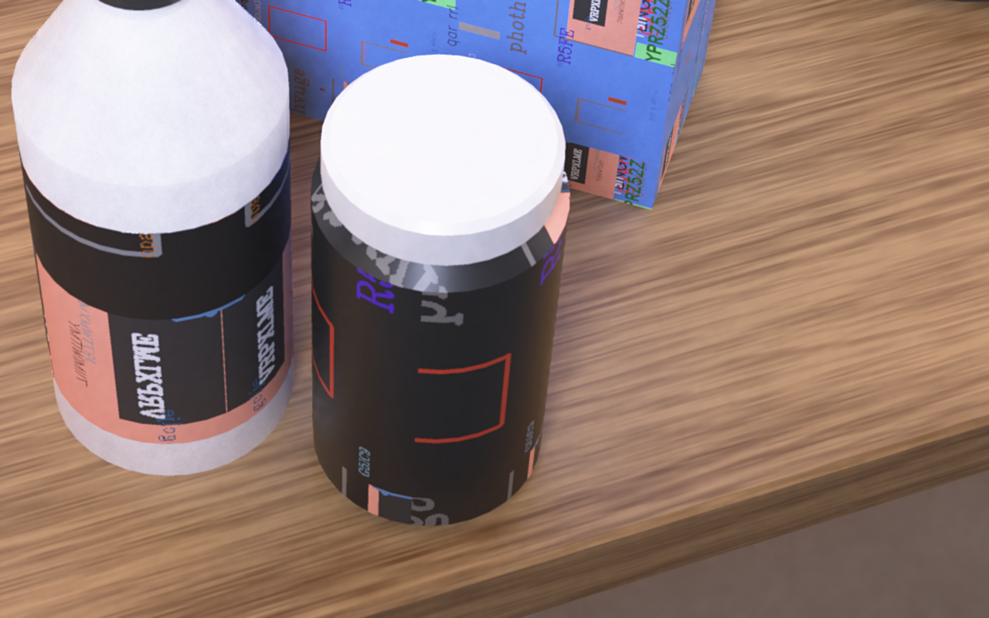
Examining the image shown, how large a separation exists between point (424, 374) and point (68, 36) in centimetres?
11.9

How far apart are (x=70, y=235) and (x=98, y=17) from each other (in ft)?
0.201

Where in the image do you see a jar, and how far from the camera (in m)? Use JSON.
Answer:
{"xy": [435, 286], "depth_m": 0.572}

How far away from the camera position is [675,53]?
68.0cm

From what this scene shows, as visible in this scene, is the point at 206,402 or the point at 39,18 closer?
the point at 206,402

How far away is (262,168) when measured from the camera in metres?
0.587

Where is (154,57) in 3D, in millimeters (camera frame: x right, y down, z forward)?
(-79, -58, 559)

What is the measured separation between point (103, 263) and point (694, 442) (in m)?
0.182

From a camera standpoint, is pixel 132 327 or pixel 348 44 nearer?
pixel 132 327

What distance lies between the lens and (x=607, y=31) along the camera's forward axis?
0.681m

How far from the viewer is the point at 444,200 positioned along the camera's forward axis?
1.849 ft

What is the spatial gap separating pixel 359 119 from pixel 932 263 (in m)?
0.223

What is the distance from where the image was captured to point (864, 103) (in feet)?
2.514

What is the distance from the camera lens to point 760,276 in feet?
2.359

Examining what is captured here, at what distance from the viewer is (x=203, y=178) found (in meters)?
0.573

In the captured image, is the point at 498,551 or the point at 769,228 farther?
the point at 769,228

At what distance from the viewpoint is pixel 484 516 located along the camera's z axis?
2.166 feet

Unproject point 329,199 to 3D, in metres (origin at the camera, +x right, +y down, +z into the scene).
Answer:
(-0.039, -0.026, 0.576)
